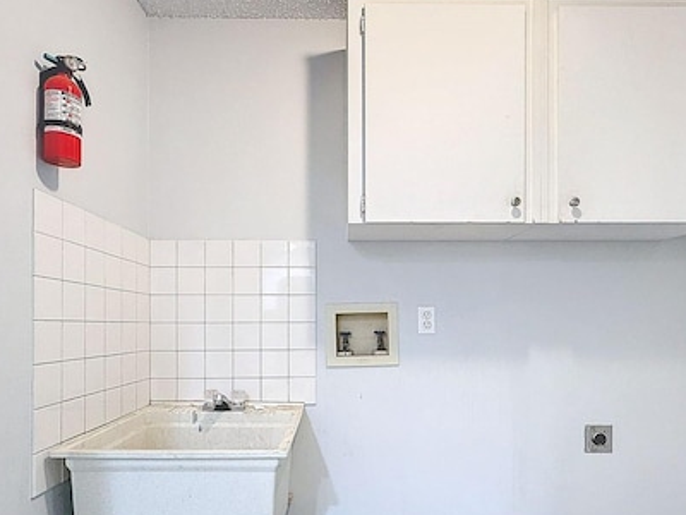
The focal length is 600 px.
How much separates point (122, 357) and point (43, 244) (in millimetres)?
609

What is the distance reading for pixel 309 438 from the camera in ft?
7.35

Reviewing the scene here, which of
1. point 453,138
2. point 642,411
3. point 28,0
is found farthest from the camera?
point 642,411

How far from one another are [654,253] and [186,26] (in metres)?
2.00

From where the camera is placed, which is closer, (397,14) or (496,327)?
(397,14)

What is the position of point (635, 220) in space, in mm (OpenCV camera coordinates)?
(921, -111, 1894)

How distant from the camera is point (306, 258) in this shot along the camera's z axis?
231 centimetres

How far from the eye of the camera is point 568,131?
1.90 m

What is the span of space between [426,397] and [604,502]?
31.8 inches

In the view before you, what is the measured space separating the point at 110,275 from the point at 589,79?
1.62 m

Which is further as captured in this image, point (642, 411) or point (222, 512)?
point (642, 411)

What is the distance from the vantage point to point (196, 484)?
148cm

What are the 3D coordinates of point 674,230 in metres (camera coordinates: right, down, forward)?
(1.15, -0.09, 2.08)

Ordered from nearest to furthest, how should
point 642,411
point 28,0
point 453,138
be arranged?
point 28,0 < point 453,138 < point 642,411

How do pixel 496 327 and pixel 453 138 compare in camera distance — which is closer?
pixel 453 138

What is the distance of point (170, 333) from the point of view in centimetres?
227

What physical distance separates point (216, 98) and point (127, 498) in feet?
4.93

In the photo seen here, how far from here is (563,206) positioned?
1.89m

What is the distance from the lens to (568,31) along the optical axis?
1929mm

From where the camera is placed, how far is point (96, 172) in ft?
6.08

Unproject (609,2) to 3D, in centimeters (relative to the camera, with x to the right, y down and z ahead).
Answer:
(83, -79, 195)

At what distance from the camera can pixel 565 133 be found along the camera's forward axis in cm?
190

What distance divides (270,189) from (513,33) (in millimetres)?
1005
